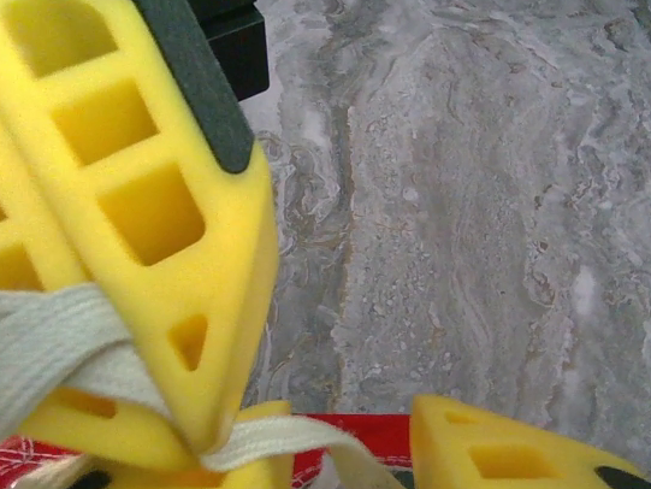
1. the depth at the surface at <540, 115>? (Unit: millimeters) Reply in plain English.
Roughly 338 mm from the viewpoint.
2. What distance separates the surface at <324, 289> from the camera? (Unit: millimeters) Reply in plain English.
It's roughly 253 mm from the lens.
3. So how far away from us is the surface at <591, 243> in this picture? (Unit: millimeters) Reply in plain English.
Maybe 276 mm.
4. The surface at <196, 94> or the surface at <329, 46>, farther from camera? Reply in plain English.
The surface at <329, 46>, by depth.
5. Measure how far the surface at <324, 289> and the surface at <540, 115> are from each other. (Unit: millimeters) Reply in plain English.
Straight line: 217 mm.
6. What's the length of the vector from the surface at <329, 46> to the surface at <591, 243>? (Unit: millimeters) Reply in plain English.
I get 243 mm.
7. Can you tell how far the surface at <516, 57> is from the camera? (Unit: millimeters) Reply in plain English.
Around 376 mm.
8. What's the depth to the surface at <628, 358>? (Unit: millimeters) Reply in plain English.
The camera is 237 mm from the surface at <628, 358>.
